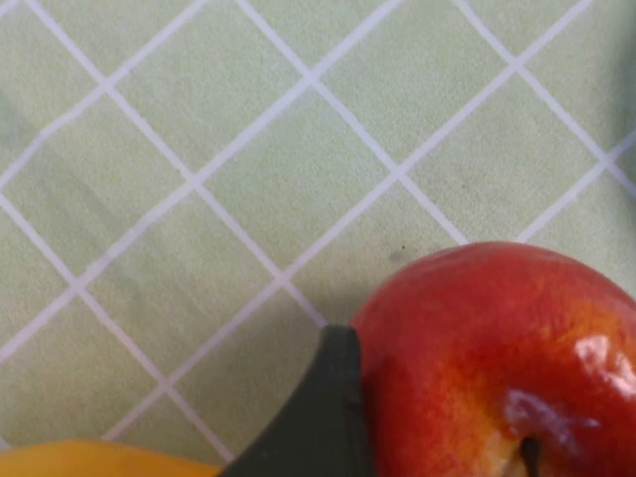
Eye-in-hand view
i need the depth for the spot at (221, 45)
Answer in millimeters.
181 mm
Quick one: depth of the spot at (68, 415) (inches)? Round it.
7 in
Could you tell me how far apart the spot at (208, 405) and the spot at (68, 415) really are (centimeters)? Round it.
4 cm
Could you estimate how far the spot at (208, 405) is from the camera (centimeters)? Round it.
18 cm
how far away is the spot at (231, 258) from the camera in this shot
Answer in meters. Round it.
0.18 m
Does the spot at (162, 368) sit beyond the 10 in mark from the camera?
no
